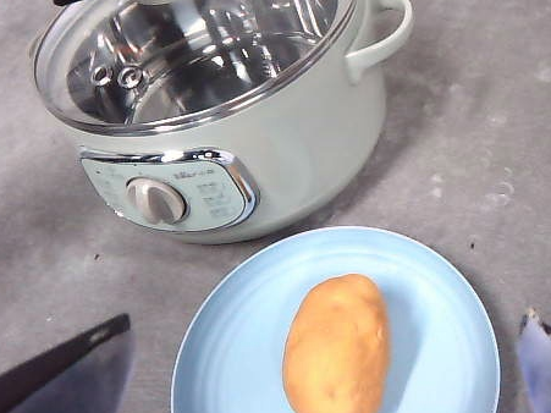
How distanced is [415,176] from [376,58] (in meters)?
0.114

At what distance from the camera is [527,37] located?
19.34 inches

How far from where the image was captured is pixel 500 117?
1.450 feet

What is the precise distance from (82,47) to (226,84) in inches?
4.79

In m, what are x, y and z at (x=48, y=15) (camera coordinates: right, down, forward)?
(-0.302, -0.256, 0.784)

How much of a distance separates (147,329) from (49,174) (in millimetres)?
229

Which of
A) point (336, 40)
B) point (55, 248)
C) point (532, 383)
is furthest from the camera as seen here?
point (55, 248)

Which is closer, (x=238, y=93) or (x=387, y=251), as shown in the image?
(x=387, y=251)

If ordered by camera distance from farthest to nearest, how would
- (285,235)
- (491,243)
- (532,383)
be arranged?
(285,235)
(491,243)
(532,383)

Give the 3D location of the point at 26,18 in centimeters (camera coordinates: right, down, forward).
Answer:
(-33.5, -25.4, 79.4)

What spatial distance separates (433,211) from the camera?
40.5 centimetres

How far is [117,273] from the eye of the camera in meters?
0.458

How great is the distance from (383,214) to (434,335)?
0.361ft

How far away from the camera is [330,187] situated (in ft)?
1.321

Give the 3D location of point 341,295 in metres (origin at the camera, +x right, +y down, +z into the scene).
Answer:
(0.038, 0.052, 0.318)

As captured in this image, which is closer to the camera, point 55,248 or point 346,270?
point 346,270

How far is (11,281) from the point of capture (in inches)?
19.15

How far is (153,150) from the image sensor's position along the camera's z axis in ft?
1.147

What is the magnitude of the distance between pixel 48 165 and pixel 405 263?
38.1 centimetres

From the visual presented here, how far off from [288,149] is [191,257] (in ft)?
0.452

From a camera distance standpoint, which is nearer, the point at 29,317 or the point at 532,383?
the point at 532,383

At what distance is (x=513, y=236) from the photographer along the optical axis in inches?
14.64

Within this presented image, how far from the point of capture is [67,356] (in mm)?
107
